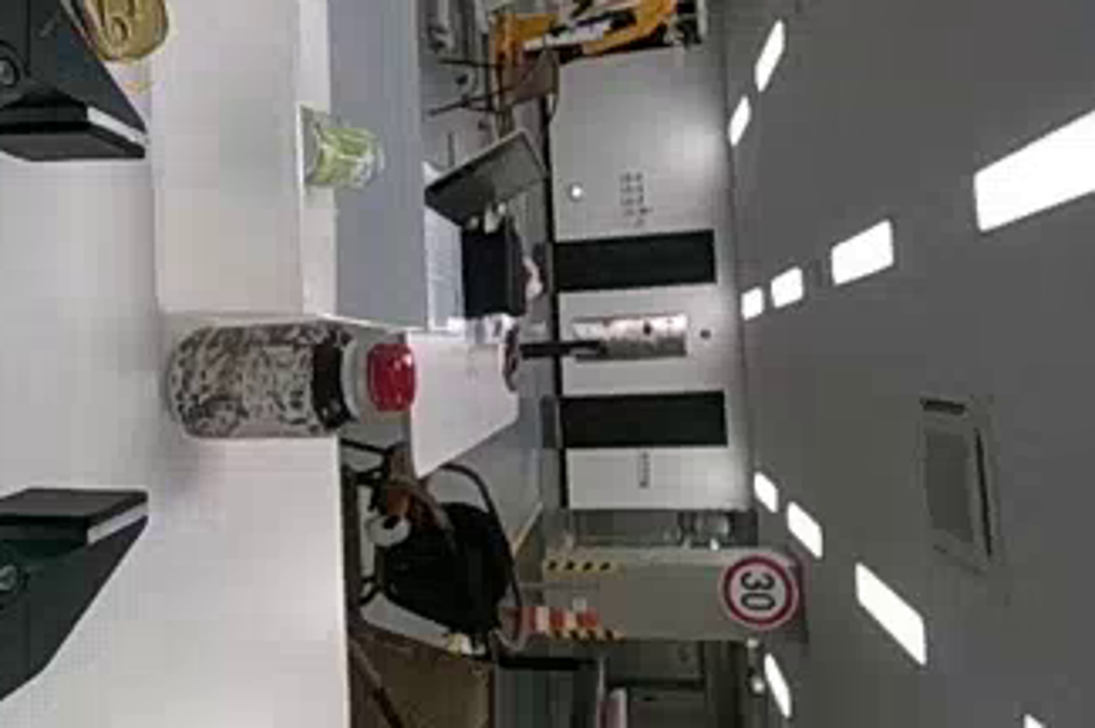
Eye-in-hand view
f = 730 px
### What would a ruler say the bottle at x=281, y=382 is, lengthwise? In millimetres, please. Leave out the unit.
139

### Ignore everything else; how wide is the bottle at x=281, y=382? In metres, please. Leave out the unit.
0.060

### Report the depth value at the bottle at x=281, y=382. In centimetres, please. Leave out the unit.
38.8

